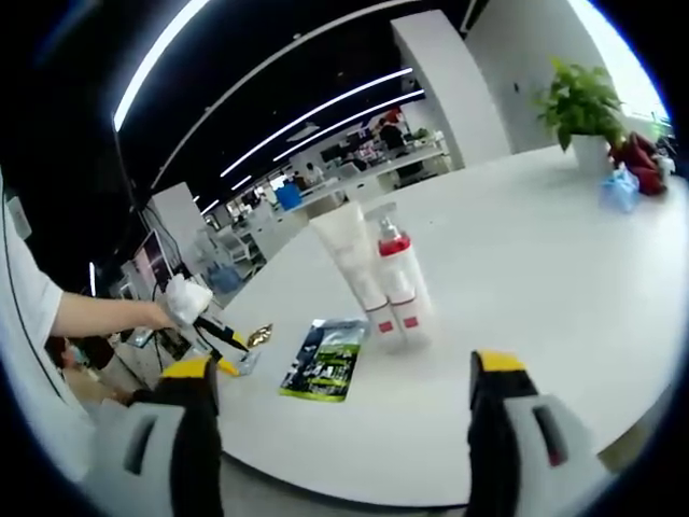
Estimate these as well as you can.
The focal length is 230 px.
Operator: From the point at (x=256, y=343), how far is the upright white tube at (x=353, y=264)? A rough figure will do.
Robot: 31cm
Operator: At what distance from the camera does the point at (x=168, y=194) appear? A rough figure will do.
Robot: 351cm
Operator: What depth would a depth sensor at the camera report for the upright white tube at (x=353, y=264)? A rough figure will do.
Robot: 26cm
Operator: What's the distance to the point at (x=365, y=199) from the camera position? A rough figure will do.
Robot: 242cm
